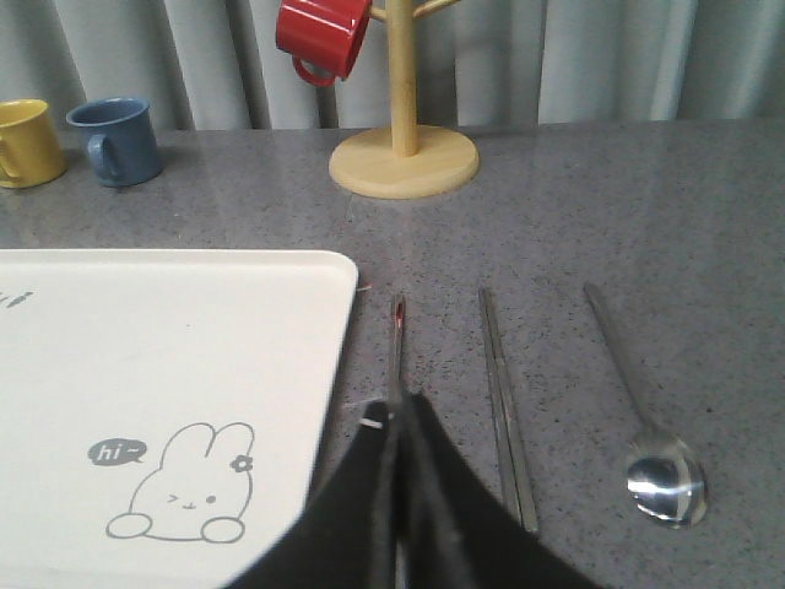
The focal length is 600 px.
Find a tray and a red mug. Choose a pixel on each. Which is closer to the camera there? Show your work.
Tray: at (167, 374), depth ≈ 37.4 cm
Red mug: at (323, 31), depth ≈ 51.0 cm
Compare the depths: 37.4 < 51.0
Answer: tray
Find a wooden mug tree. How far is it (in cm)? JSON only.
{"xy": [405, 160], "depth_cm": 58.2}
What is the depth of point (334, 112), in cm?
70.7
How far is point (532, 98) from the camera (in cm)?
67.3
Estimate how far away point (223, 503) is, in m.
0.299
